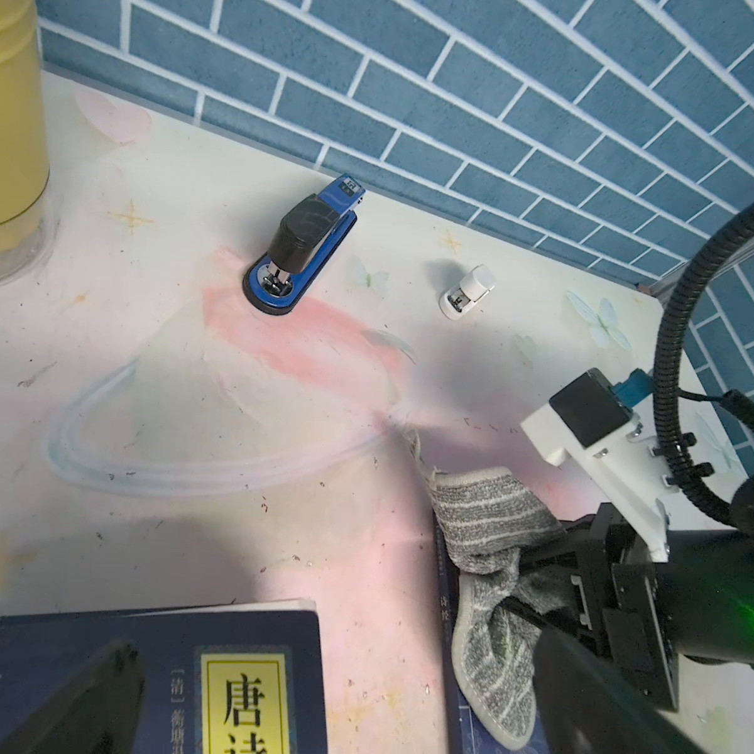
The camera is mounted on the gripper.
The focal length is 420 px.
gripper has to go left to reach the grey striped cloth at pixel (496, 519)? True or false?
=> False.
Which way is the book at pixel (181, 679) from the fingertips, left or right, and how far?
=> 5.3 cm left.
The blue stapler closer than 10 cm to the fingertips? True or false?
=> False.
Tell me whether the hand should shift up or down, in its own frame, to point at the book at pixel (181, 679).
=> Down.
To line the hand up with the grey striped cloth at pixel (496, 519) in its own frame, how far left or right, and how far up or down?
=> 9.1 cm right, 7.9 cm down.
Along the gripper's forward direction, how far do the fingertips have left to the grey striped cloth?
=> 12.7 cm.
